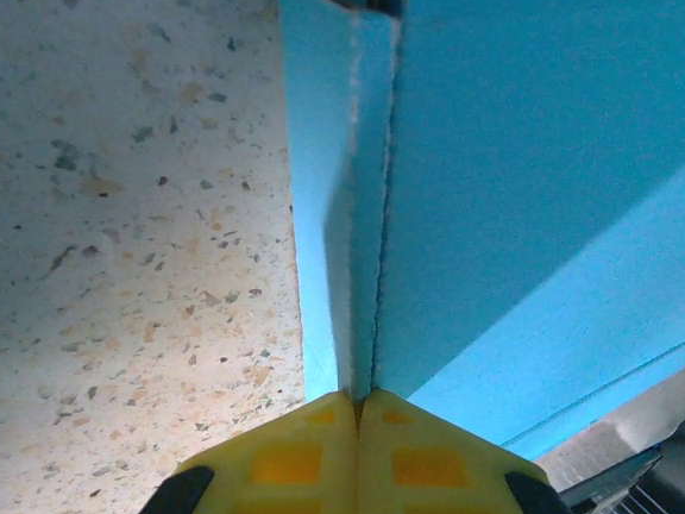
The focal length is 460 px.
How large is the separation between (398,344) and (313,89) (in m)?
0.05

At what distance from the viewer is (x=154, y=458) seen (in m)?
0.11

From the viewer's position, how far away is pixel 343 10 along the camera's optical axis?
0.05 m

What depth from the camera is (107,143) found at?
0.220 ft

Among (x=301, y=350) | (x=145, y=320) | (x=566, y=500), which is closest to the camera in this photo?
(x=145, y=320)

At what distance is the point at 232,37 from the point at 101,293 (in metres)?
0.05

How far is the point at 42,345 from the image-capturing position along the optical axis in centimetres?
7.9

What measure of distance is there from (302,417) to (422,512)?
0.090ft

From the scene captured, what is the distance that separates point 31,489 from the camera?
0.10m

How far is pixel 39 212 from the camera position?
0.07 metres

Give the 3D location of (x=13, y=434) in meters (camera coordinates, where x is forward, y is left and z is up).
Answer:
(0.086, 0.060, -0.033)

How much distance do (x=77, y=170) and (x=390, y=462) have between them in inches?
2.43

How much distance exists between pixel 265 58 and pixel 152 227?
0.109 ft

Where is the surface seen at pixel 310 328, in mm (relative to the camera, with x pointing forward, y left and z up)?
(103, 7, -16)

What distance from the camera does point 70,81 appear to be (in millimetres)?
61

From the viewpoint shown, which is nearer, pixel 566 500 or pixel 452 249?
pixel 452 249

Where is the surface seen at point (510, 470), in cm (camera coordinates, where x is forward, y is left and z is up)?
(6.3, -2.3, -2.9)

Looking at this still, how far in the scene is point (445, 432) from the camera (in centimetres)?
7.3

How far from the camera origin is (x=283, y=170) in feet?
0.28

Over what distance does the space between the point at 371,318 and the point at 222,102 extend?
4.4 centimetres

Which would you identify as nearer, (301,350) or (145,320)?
(145,320)

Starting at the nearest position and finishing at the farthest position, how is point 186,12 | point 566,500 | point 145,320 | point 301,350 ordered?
point 186,12 → point 145,320 → point 301,350 → point 566,500

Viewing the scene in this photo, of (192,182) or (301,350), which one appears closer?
(192,182)
